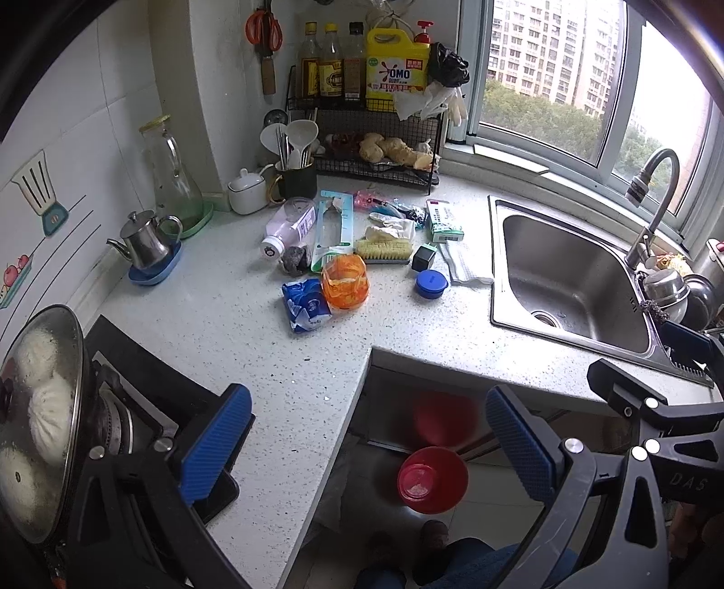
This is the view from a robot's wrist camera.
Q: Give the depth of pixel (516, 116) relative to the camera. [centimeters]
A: 55.7 cm
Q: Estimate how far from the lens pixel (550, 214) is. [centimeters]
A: 57.2 cm
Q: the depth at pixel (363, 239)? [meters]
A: 0.463 m
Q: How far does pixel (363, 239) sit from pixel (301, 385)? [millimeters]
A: 268 mm
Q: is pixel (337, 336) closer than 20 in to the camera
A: yep
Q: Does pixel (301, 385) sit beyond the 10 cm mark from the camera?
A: yep
